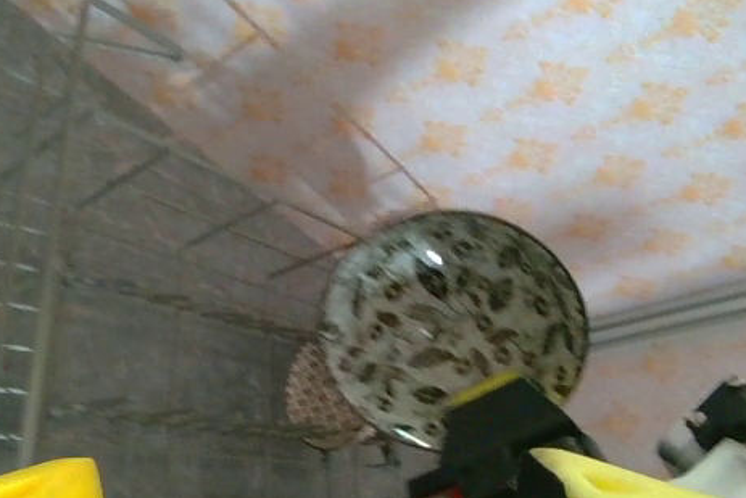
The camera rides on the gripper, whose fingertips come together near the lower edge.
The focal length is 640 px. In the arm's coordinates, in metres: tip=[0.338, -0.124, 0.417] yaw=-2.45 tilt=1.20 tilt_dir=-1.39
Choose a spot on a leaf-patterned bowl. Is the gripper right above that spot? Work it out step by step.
Leaf-patterned bowl: pixel (455, 323)
Where the gripper would land: left of the image
Offset right in the image: about 0.201 m
Offset up in the image: about 0.108 m
Image right, in the arm's axes = (cos(yaw), sin(yaw)) = (cos(-2.45), sin(-2.45)) = (-0.770, -0.638)
Image up, in the arm's axes = (-sin(yaw), cos(yaw)) = (0.638, -0.770)
Move = offset right * image right + offset up * image up = 0.201 * (-0.770, -0.638) + 0.108 * (0.638, -0.770) = (-0.086, -0.211) m
New position = tip + move = (0.338, -0.124) + (-0.086, -0.211) = (0.252, -0.335) m
Distance to move = sqrt((-0.086)^2 + (-0.211)^2) = 0.228 m
Lined up (within 0.02 m)? 0.228 >= 0.02, so no
